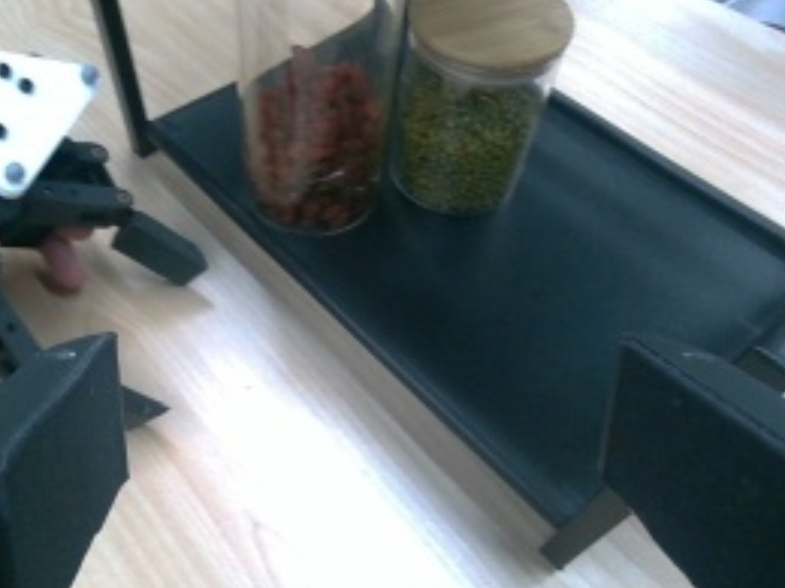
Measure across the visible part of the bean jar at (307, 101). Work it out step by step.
Actual size ≈ 5.9 cm
Edge pixels: (243, 101), (387, 101)
Apparent size = 387 - 243 = 144 px
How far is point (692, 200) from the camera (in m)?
0.328
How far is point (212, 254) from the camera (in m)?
0.325
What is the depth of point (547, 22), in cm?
26.3
